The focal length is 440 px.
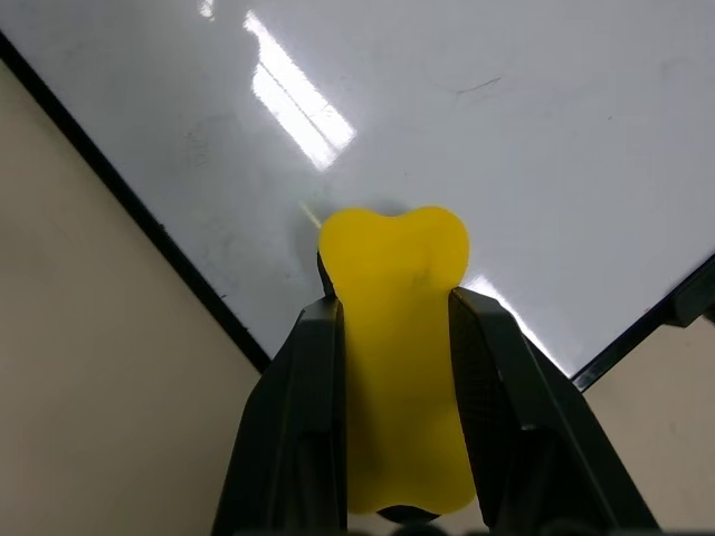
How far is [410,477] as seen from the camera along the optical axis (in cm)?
9.1

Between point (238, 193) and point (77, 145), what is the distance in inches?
1.79

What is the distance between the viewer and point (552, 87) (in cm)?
12.1

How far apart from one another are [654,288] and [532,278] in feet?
0.104

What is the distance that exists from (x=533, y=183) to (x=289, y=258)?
6.8cm

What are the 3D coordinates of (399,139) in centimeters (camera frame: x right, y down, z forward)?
(1.3, -3.5, 12.0)

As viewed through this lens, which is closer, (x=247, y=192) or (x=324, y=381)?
(x=324, y=381)

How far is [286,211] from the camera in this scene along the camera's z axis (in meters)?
0.116

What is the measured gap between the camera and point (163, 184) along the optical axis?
0.375 ft

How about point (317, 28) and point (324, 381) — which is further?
point (317, 28)

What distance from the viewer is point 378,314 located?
9.5cm

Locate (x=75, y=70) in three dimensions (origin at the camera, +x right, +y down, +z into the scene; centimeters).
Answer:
(-7.3, -5.2, 11.5)

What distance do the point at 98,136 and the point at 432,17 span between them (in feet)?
0.313

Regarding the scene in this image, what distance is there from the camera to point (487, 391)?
0.072m

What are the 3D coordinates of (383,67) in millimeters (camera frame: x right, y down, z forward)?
(9, -55, 120)

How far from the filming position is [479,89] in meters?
0.121

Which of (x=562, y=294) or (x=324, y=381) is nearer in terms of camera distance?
(x=324, y=381)

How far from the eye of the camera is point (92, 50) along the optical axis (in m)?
0.115

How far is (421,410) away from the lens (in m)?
0.096
